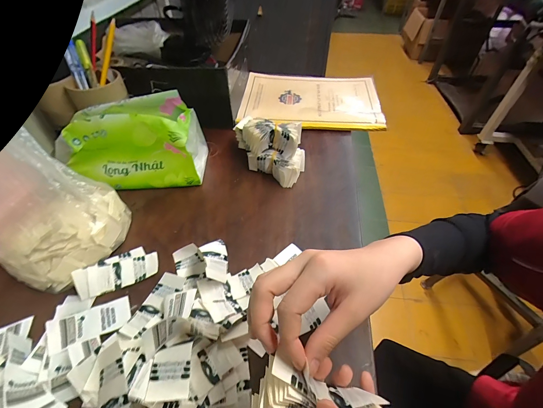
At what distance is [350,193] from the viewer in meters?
0.419

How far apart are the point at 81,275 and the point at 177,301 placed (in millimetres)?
125

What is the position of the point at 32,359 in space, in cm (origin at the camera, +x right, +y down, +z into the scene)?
(-23.4, 15.3, 26.2)

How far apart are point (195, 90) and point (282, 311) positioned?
16.67 inches

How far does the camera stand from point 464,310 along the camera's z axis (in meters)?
1.006

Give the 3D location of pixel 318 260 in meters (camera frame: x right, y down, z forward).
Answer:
(0.036, 0.043, 0.203)

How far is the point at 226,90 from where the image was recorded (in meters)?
0.474

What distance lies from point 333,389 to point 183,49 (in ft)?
2.058

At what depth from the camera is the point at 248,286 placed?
1.013 ft

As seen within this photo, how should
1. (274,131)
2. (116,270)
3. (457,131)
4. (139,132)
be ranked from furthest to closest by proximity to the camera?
(457,131) → (274,131) → (139,132) → (116,270)

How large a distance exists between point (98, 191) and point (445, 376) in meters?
0.580

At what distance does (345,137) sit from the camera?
0.509 metres

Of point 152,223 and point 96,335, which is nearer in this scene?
point 96,335

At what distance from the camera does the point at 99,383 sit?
0.800 feet

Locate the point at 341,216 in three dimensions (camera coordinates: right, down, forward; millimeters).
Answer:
(102, 18, 390)

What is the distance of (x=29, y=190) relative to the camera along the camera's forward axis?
284 mm

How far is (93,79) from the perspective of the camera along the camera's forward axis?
0.437 meters

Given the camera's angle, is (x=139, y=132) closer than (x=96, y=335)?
No

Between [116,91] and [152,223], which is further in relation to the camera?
[116,91]

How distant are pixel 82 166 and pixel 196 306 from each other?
0.289 metres

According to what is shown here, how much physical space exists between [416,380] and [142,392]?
0.393m

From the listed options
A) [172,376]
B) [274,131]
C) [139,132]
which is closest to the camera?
[172,376]

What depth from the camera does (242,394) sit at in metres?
0.249
